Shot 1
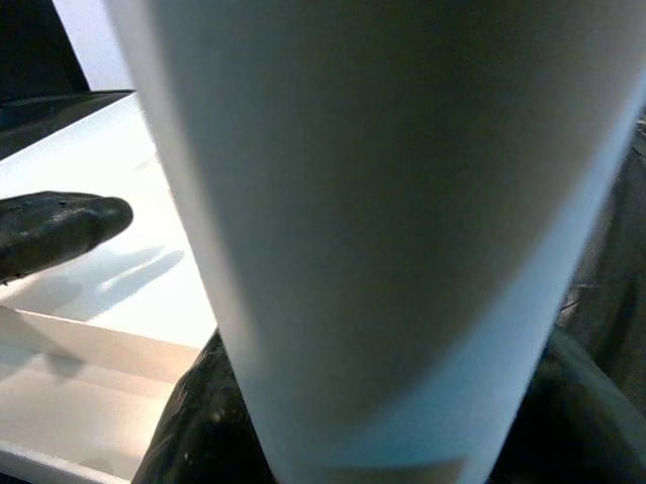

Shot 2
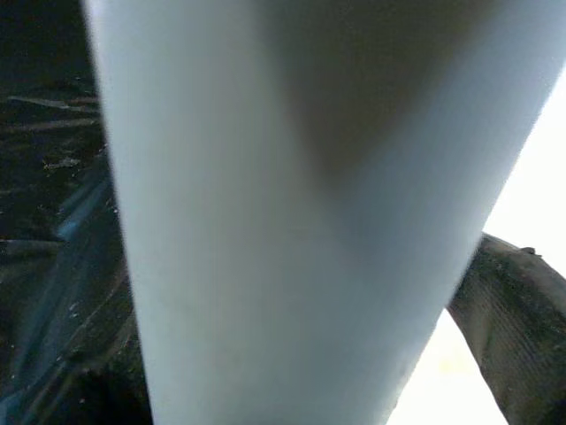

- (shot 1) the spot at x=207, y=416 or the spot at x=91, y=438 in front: spot at x=207, y=416
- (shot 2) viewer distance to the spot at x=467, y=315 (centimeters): 7.7
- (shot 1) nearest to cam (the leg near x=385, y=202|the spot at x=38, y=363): leg near x=385, y=202
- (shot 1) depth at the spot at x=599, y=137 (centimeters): 4.9
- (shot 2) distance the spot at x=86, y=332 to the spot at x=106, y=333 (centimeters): 0.5
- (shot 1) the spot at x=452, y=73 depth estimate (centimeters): 4.0
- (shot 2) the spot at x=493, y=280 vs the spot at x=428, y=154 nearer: spot at x=428, y=154
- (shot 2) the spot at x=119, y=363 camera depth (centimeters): 6.0
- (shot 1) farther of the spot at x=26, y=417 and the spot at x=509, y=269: spot at x=26, y=417
